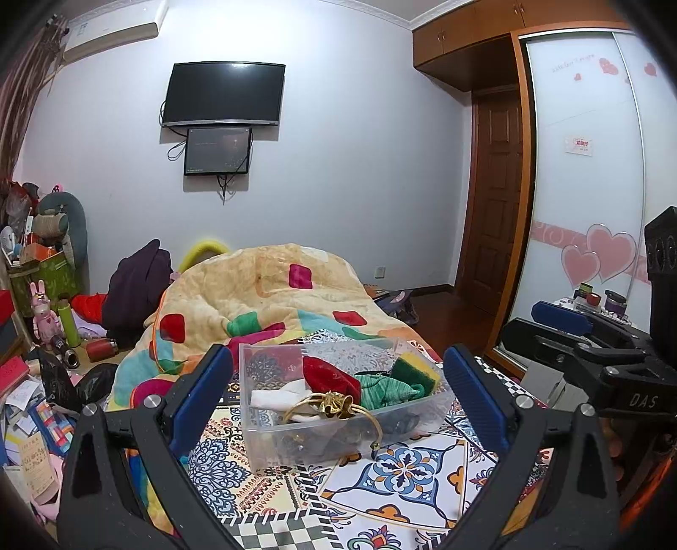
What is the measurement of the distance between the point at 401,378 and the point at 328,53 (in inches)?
79.04

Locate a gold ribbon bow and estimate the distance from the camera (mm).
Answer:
(337,404), 222 mm

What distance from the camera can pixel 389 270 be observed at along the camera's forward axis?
2.145m

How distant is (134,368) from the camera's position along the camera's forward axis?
0.466 meters

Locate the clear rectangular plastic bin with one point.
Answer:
[296,440]

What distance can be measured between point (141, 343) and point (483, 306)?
2.385 m

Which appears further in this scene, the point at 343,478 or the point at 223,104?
the point at 223,104

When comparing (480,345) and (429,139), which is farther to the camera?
(429,139)

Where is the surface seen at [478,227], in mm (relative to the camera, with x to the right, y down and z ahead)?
(1244, -410, 2077)

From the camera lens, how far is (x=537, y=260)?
1.073m

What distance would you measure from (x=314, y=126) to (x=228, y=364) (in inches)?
69.01

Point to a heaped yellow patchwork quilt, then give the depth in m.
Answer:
[262, 296], 0.792 m

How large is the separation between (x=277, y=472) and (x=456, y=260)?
2501mm

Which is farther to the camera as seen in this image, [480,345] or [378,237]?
[378,237]

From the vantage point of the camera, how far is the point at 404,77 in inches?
64.37

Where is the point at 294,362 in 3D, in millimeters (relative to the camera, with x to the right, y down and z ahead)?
(-68, 132, 368)

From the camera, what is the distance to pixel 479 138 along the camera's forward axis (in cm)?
191.0

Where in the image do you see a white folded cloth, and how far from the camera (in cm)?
(275,398), 23.0 cm

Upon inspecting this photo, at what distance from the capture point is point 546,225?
1003mm

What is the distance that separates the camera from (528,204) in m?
1.055

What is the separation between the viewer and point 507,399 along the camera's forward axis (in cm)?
6.5
